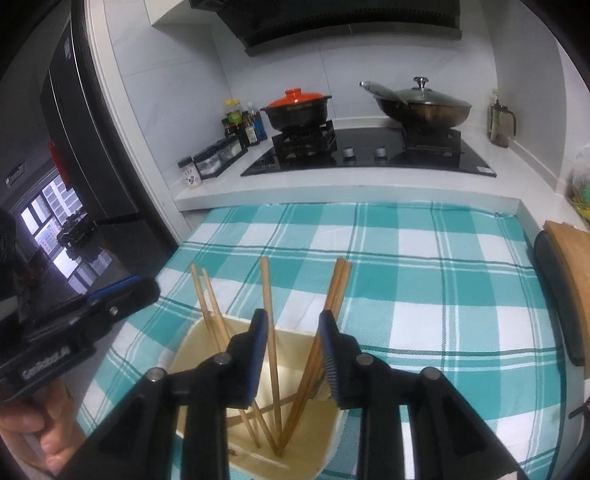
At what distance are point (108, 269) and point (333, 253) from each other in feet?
9.20

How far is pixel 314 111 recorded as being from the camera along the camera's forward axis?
23.94 inches

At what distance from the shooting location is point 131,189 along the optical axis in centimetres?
63.1

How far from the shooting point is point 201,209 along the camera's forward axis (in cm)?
70.8

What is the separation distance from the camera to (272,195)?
1.844 ft

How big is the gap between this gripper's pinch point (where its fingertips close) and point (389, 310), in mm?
225

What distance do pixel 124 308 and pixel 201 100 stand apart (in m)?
0.95

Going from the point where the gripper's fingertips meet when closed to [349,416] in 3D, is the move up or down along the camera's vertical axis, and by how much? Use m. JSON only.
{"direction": "down", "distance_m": 0.151}

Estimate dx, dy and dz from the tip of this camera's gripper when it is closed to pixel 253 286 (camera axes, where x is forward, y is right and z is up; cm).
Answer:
(27.1, -6.8, -2.0)

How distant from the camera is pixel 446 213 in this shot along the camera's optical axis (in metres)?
0.40

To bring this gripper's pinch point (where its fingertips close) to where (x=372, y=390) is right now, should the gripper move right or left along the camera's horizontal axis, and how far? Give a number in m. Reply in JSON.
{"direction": "right", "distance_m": 0.024}

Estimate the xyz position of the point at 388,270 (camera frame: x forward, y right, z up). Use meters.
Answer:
(0.348, 0.161, -0.025)

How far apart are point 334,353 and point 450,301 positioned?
299 mm

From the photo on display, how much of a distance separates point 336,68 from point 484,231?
834 mm

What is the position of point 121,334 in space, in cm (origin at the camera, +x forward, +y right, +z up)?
(37.8, -37.7, -17.7)

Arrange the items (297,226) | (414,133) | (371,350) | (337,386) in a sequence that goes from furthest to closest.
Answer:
(414,133), (297,226), (371,350), (337,386)

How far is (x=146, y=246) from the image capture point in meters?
0.91

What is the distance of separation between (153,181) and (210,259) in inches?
14.93

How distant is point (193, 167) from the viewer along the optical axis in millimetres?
677

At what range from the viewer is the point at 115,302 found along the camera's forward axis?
100mm

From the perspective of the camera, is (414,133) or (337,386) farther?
(414,133)

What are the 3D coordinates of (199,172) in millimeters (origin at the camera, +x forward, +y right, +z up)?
(718, -324, 290)

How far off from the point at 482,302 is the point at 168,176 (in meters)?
0.89

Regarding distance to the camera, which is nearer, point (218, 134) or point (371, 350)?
point (371, 350)

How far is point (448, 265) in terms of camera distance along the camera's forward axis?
318 mm

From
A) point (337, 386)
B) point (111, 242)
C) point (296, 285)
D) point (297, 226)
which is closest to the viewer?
point (337, 386)

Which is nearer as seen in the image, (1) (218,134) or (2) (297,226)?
(2) (297,226)
